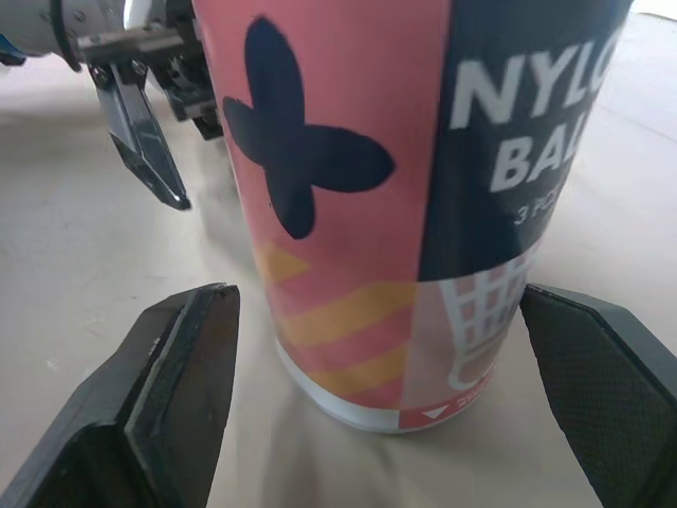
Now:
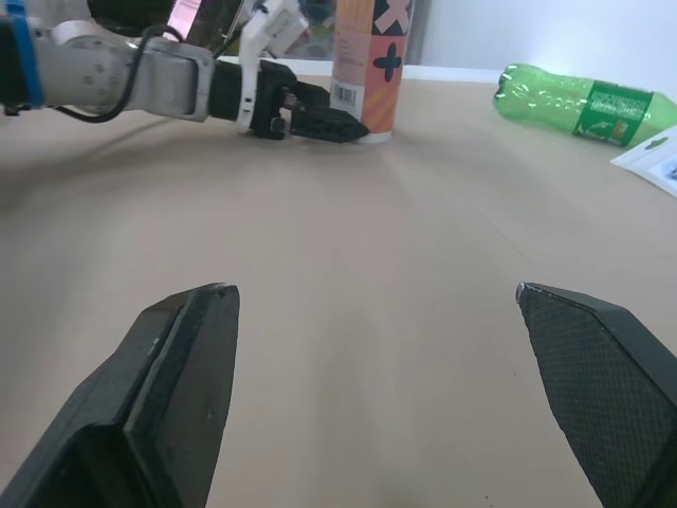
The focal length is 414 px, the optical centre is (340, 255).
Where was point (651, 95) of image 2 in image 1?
out of view
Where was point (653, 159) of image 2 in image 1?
out of view
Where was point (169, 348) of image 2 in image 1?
on the gripper
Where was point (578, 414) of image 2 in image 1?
on the gripper
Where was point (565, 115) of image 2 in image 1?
out of view
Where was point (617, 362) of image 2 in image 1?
on the gripper
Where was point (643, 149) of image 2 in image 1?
out of view
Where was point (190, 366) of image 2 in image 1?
on the gripper
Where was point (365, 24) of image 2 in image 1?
out of view
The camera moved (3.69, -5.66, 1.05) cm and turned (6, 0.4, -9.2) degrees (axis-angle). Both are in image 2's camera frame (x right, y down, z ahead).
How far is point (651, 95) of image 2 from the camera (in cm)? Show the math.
Match in image 1: out of view, so can't triangulate
Estimated depth ≈ 42.2 cm
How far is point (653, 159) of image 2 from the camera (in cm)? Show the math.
Match in image 1: out of view, so can't triangulate
Estimated depth ≈ 38.5 cm
